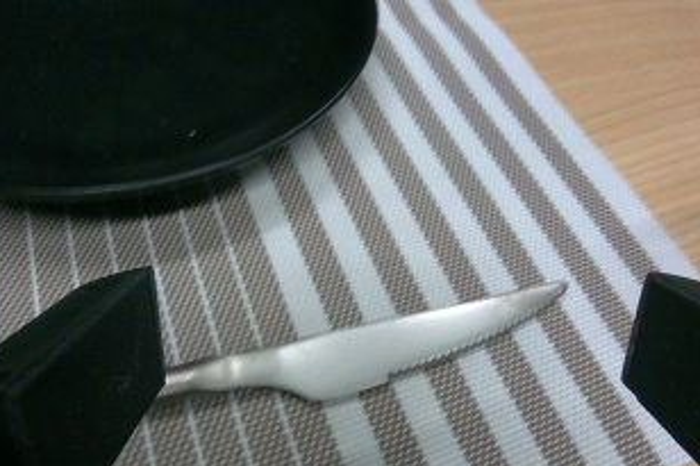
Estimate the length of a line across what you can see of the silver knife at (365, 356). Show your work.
True size ~ 1.9 cm
Edges: (359, 327), (373, 387)
Apparent size = sqrt((373 - 359)**2 + (387 - 327)**2) = 62 px
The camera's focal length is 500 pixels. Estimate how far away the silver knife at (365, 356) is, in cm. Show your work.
Depth = focal length * true size / apparent size = 500 * 1.9 / 62 = 15.3 cm
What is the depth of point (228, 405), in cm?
14.7
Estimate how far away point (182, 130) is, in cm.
19.0
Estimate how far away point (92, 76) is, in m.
0.20
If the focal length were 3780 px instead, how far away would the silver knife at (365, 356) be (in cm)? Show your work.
Depth = focal length * true size / apparent size = 3780 * 1.9 / 62 = 115.8 cm
